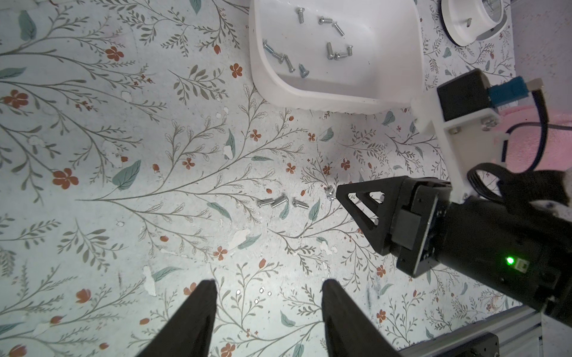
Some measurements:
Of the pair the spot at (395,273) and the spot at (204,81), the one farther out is the spot at (395,273).
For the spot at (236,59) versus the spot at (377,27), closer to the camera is the spot at (236,59).
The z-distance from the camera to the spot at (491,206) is 14.3 centimeters.
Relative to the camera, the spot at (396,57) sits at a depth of 31.0 centimeters.
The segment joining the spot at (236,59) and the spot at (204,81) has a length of 5.1 centimeters.
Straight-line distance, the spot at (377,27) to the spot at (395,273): 36.8 centimeters.
